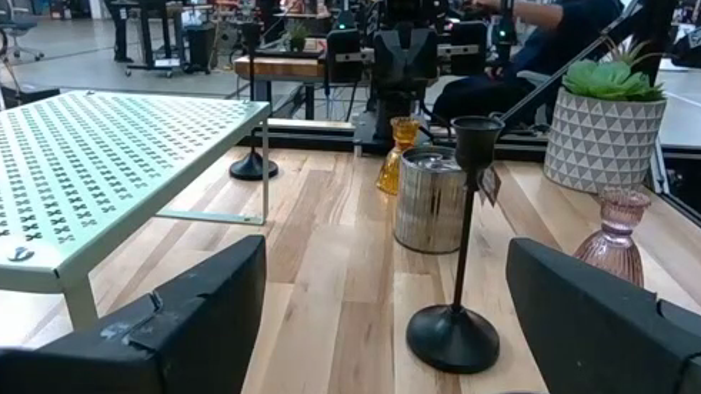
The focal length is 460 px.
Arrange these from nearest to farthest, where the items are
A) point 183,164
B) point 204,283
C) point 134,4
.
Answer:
1. point 204,283
2. point 183,164
3. point 134,4

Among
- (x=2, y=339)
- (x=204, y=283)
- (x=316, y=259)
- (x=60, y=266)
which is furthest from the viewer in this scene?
(x=316, y=259)

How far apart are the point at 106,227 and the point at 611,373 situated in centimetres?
23.2

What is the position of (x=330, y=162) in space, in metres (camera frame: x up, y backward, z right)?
(0.054, -0.713, -0.031)

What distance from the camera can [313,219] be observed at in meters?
0.540

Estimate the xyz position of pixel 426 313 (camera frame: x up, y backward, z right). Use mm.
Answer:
(-93, -373, 61)

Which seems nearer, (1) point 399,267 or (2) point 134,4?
(1) point 399,267

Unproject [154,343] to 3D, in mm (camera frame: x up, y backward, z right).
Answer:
(-19, -61, -26)

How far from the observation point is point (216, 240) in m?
0.487

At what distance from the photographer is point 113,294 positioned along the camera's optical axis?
40.0 cm

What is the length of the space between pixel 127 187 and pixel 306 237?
0.243 metres

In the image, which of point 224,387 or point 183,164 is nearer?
point 224,387

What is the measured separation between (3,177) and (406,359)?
0.971 ft

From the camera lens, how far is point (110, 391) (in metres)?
0.049

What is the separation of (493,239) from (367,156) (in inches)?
11.48

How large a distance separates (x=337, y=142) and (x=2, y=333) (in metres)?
0.509

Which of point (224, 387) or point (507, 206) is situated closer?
point (224, 387)

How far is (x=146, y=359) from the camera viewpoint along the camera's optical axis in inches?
2.26

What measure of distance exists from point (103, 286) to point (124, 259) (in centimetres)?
4.6

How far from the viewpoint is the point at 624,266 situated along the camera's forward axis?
0.397 m

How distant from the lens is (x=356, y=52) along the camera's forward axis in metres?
0.558

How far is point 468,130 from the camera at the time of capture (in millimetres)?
290

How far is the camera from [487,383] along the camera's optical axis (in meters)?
0.321
